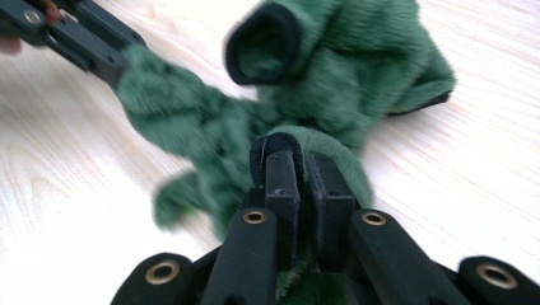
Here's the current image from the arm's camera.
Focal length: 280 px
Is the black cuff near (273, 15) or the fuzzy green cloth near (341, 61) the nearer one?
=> The black cuff
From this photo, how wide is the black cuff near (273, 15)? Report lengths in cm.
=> 2.9 cm
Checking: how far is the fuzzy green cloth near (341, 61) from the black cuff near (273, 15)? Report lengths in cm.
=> 4.3 cm
